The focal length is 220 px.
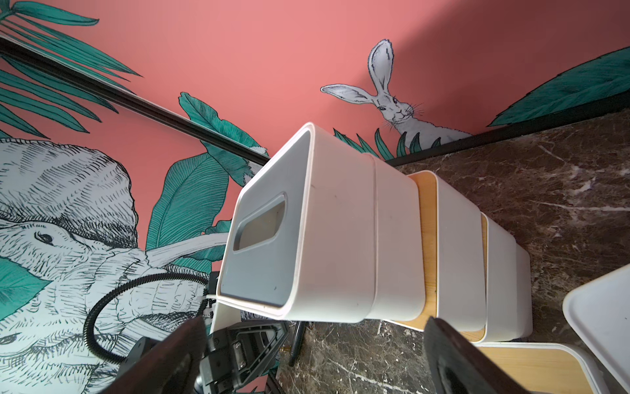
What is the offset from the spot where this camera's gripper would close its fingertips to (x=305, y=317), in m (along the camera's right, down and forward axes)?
(-0.004, 0.012, 0.035)

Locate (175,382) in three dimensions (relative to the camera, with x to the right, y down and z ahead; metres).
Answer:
(-0.049, 0.060, 0.079)

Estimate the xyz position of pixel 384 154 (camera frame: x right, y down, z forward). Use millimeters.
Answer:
(209, -131, 638)

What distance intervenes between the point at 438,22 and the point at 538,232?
324mm

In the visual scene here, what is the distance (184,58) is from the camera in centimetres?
48.0

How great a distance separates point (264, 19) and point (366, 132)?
321mm

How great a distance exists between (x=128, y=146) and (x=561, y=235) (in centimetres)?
99.9

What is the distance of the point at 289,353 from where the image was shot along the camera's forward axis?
0.770 meters

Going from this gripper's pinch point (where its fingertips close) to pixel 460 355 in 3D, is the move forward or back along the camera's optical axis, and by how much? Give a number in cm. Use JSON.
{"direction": "back", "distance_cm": 2.3}

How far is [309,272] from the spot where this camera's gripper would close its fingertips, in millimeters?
33

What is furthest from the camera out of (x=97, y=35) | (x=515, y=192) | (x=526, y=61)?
(x=97, y=35)

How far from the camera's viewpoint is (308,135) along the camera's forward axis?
0.151m

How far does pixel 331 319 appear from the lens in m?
0.142

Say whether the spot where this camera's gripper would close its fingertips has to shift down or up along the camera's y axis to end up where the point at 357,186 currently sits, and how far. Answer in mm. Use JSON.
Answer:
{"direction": "up", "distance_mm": 62}

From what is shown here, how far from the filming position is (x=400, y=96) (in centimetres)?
43.0

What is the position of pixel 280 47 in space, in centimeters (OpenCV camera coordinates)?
(-5.7, -25.9, 39.5)

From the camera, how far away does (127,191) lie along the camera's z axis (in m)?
0.656

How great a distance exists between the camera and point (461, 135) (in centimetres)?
48.4

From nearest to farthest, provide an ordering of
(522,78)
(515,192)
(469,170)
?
(522,78), (515,192), (469,170)

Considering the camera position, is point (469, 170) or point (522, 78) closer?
point (522, 78)

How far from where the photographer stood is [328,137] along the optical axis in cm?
15.0

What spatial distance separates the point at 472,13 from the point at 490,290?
0.302m

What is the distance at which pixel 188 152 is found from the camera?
75.0cm

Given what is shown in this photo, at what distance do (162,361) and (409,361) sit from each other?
1.670 ft

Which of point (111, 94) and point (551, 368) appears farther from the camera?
point (111, 94)

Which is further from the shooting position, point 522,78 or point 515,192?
point 515,192

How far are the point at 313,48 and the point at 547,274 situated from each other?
48.7cm
